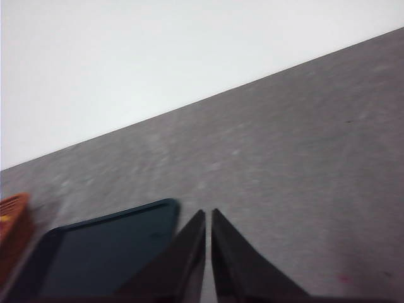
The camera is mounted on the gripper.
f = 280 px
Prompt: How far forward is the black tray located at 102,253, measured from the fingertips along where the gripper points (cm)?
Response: 23.2 cm

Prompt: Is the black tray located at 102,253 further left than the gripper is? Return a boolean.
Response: True

